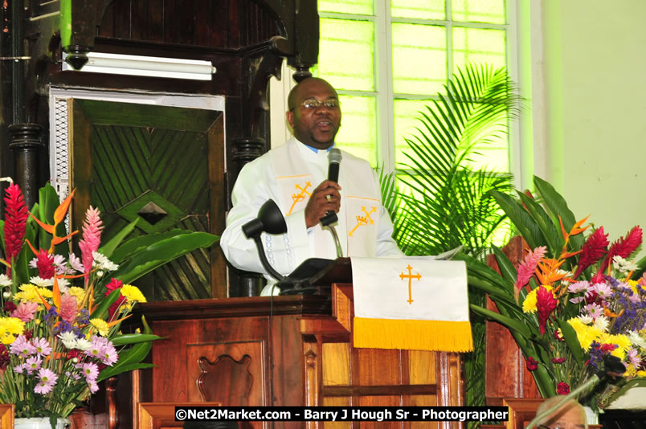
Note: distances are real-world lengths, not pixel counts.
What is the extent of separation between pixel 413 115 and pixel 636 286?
4.91 metres

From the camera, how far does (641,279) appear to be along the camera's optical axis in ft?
25.3

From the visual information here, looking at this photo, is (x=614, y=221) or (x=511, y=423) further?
(x=614, y=221)

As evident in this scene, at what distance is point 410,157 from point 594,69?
2115mm

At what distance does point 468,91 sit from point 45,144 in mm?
3234

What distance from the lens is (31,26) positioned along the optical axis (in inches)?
363

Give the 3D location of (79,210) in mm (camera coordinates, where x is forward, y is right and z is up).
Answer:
(8964, -1292, 19)

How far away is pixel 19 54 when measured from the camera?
30.6 feet

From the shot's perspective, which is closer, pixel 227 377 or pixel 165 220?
pixel 227 377

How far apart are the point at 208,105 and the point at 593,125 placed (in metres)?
3.45

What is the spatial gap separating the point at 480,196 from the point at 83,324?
5322 mm

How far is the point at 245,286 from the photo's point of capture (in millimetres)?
9788

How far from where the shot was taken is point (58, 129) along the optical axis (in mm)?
9277

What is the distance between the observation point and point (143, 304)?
7.19 metres

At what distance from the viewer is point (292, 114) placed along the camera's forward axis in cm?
828

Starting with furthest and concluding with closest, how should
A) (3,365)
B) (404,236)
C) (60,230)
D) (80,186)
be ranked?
(404,236) > (80,186) > (60,230) > (3,365)

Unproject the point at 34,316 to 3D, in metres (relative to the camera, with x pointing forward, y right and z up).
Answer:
(6.29, -1.07, -0.38)

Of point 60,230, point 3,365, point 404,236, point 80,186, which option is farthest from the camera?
point 404,236

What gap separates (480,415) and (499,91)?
5351 mm

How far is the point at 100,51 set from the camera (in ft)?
31.2

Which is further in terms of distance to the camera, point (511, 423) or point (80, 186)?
point (80, 186)

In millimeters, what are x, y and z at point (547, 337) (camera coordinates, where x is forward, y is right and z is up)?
(7984, 1060, -582)

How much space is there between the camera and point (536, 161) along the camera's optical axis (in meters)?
12.4
